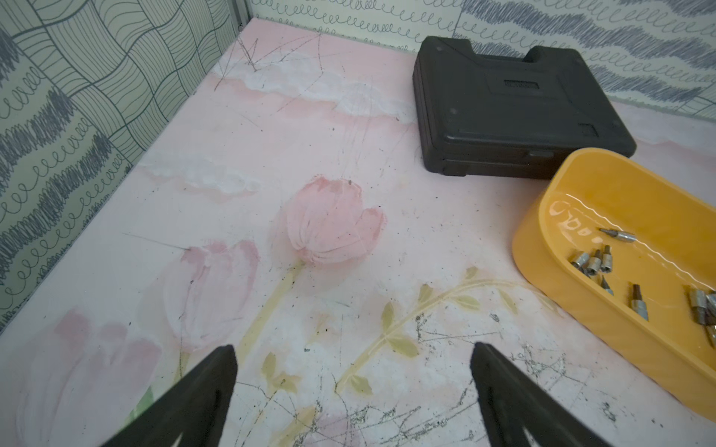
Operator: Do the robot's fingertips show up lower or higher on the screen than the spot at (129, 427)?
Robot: Higher
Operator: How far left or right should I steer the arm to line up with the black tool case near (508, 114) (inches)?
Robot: 7.0in right
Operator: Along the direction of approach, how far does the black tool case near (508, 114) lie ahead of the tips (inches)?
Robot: Approx. 9.6in
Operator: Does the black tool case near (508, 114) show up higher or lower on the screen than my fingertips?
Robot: Higher
